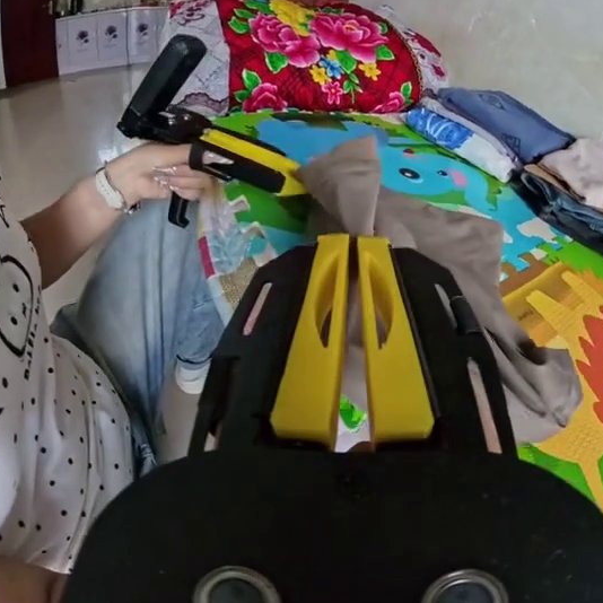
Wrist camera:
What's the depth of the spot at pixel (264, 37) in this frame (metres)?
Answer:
0.800 m
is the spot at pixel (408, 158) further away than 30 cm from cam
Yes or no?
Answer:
yes
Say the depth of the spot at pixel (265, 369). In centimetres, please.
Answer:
7.6 cm
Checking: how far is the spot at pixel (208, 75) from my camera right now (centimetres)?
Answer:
72.1 cm
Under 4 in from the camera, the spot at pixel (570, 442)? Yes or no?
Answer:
no
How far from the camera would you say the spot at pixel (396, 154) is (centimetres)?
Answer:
76.9 cm
